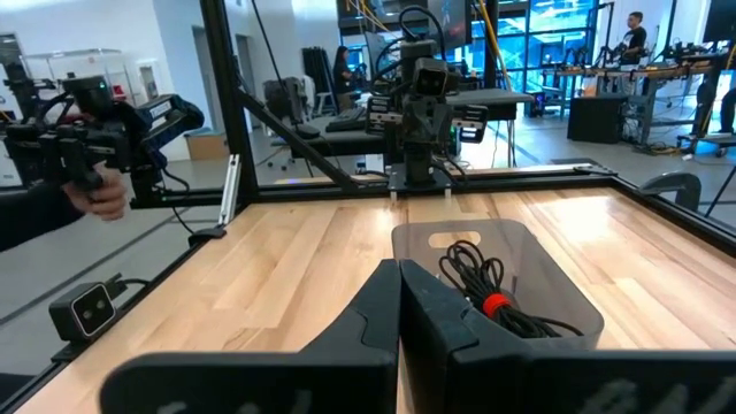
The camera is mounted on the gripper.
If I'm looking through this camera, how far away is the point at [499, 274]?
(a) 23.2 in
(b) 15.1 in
b

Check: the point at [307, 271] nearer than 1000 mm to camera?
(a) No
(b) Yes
b

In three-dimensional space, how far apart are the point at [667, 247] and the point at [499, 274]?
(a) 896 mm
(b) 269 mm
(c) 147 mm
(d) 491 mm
b

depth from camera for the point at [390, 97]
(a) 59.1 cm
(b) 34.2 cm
a

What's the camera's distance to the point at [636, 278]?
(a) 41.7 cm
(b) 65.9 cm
a

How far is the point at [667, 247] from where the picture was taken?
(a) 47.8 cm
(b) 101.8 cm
a

